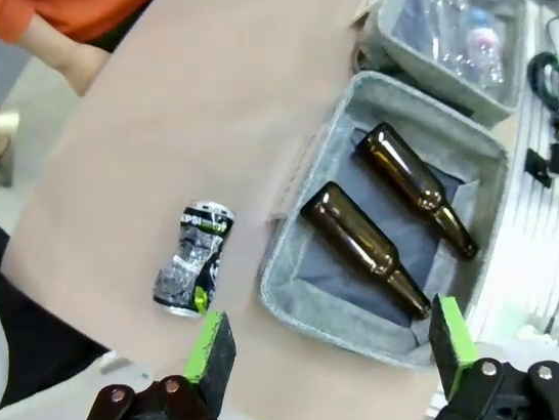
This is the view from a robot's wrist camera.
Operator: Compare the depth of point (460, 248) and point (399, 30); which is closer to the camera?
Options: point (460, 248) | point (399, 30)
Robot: point (460, 248)
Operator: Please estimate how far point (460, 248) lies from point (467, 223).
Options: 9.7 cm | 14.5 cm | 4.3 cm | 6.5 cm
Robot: 4.3 cm
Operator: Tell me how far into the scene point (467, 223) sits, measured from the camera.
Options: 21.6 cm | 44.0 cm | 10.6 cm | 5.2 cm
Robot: 44.0 cm
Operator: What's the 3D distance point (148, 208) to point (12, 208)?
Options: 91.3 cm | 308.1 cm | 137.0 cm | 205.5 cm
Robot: 137.0 cm
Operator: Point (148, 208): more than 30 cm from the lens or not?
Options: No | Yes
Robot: Yes
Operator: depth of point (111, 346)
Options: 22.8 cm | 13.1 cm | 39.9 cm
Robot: 39.9 cm
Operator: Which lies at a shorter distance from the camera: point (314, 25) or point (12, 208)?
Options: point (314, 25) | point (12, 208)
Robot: point (314, 25)
